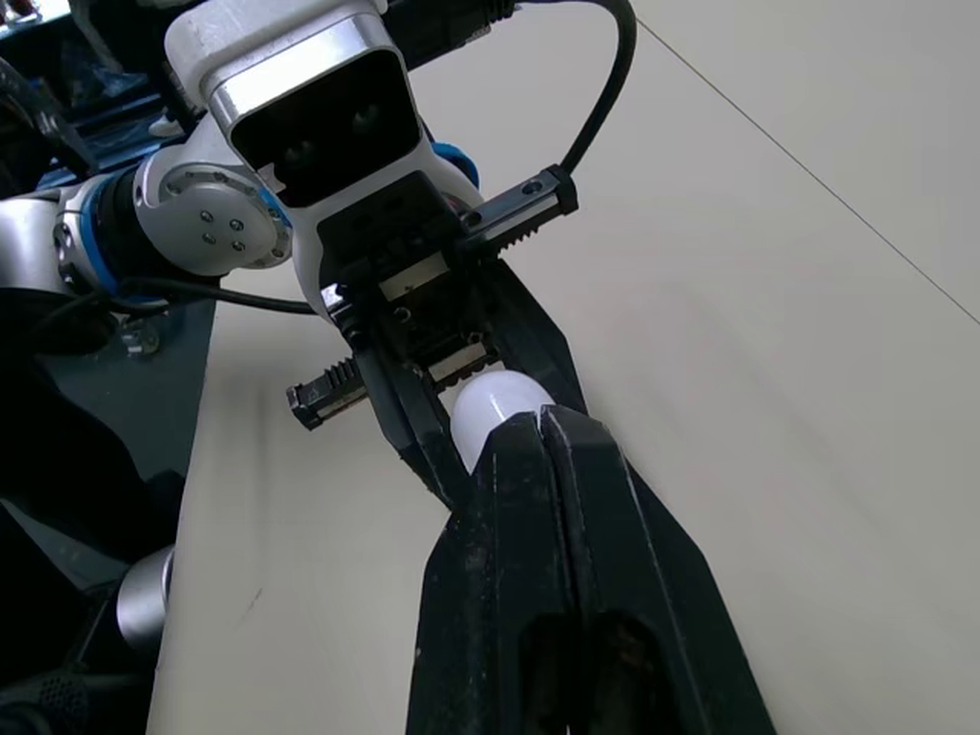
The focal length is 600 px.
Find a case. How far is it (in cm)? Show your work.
Pixel: (498, 405)
Edge pixels: (453, 441), (529, 377)
Apparent span = sqrt((529 - 453)**2 + (441 - 377)**2) = 99 px
Real span ~ 1.9 cm
Depth = focal length * real span / apparent span = 600 * 1.9 / 99 = 11.5 cm
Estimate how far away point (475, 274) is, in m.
0.17
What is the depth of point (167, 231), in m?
0.25
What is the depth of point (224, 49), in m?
0.11
